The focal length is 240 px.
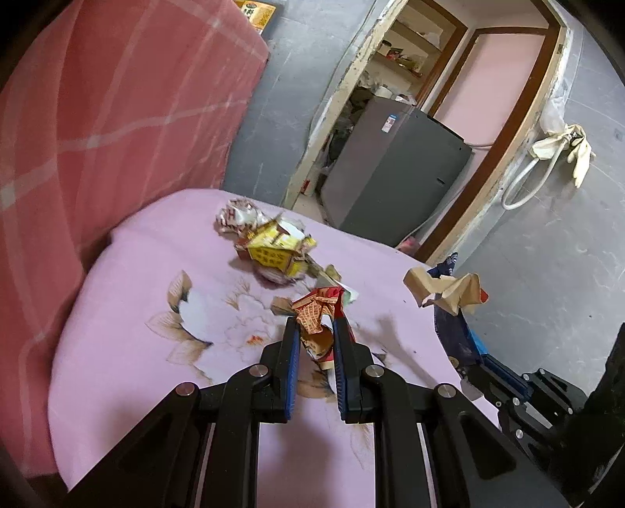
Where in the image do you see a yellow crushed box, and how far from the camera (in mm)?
(275,254), 199 mm

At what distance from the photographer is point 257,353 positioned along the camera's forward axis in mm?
156

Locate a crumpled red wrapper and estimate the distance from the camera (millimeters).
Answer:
[318, 313], 125 millimeters

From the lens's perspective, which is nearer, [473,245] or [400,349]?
[400,349]

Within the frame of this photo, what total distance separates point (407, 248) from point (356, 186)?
1.524 feet

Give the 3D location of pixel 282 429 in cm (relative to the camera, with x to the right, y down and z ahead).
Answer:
(-1.9, 10.2, 12.2)

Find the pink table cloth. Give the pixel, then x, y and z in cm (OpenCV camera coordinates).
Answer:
[156, 352], at (-9.9, 5.6, 12.1)

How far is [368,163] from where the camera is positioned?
3.682 feet

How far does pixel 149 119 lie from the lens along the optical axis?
143 mm

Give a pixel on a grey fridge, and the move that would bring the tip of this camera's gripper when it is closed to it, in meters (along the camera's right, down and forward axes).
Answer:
(391, 176), offset (0.386, -0.468, 0.963)

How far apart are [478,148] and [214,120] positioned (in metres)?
1.340

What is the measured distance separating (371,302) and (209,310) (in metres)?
0.171

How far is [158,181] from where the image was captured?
0.239 meters

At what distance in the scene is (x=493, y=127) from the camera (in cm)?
88.6

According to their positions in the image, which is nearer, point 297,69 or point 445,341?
point 445,341

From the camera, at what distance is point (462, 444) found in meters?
0.041

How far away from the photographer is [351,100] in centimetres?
132.5

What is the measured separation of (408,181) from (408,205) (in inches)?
5.75

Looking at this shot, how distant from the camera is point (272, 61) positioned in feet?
1.496

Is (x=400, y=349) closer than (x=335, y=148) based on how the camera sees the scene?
Yes

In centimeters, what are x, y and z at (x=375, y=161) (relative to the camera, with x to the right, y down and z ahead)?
(30.2, -49.9, 106.7)

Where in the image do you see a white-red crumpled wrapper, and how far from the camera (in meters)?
(236, 215), 0.213 meters
